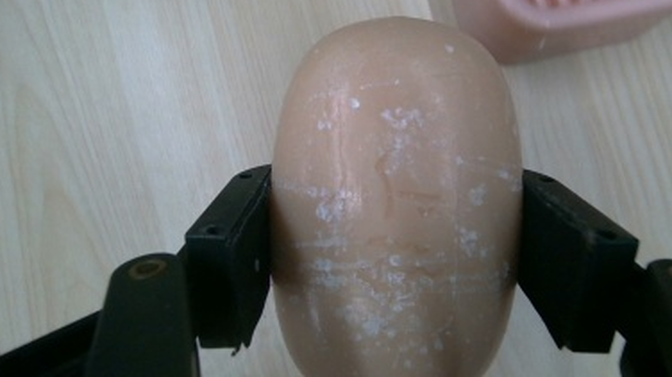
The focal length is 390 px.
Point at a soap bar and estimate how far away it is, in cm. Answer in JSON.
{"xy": [395, 195], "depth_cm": 6.7}
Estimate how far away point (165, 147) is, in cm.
15.5
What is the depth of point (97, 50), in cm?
15.7
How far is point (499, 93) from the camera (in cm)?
7.7
